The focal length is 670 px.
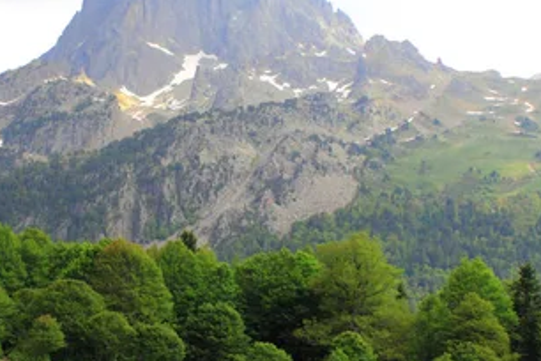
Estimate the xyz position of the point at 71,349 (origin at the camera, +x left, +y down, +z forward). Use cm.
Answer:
(2262, 1917, 7455)

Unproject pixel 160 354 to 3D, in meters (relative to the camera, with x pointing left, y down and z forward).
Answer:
(12.29, 19.17, 73.46)

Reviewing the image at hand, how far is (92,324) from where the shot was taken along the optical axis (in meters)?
73.1

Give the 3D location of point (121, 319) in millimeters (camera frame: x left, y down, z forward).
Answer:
(16756, 15500, 73823)

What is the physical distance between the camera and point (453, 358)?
261 ft

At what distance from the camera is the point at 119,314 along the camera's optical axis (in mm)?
75386

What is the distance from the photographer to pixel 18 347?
71.6 m

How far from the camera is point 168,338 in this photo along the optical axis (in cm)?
7406

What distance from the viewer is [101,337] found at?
7248 centimetres

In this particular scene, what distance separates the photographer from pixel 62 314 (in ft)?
245

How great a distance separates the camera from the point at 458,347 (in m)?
79.4

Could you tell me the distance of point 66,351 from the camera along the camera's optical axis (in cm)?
7462
